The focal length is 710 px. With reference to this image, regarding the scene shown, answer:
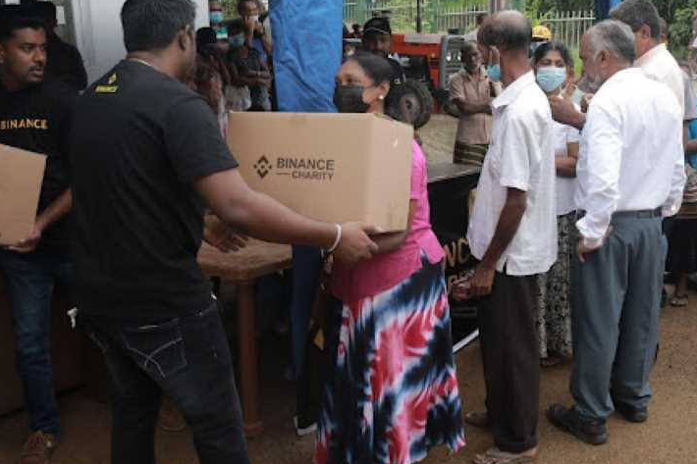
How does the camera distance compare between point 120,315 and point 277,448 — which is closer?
point 120,315

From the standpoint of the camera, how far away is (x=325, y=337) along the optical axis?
273cm

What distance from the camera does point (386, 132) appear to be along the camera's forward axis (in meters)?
2.16

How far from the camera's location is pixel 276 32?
257 centimetres

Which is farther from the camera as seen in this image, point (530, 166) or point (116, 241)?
point (530, 166)

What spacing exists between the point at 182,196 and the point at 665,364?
3142 millimetres

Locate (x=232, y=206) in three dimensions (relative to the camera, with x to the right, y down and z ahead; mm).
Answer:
(-291, -64, 1760)

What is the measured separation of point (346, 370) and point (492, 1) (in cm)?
1341

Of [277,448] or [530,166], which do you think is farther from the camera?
[277,448]

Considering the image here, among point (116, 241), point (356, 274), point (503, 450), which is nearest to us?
point (116, 241)

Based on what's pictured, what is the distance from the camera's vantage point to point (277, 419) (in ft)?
11.0

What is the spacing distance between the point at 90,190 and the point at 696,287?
182 inches

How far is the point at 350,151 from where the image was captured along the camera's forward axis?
2113mm

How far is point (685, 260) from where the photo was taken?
4.84 metres

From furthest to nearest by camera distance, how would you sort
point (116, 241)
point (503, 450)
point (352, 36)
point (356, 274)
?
point (352, 36)
point (503, 450)
point (356, 274)
point (116, 241)

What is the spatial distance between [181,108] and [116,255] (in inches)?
17.4

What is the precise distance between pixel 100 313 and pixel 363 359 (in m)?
0.99

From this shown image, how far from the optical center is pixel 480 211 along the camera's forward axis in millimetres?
2780

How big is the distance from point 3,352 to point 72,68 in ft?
7.83

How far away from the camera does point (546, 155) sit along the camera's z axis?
2695 mm

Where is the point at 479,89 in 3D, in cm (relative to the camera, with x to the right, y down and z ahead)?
(120, -130, 646)

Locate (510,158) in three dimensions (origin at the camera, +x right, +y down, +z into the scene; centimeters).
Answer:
(58, -26, 255)

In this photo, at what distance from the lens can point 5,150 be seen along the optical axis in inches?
101
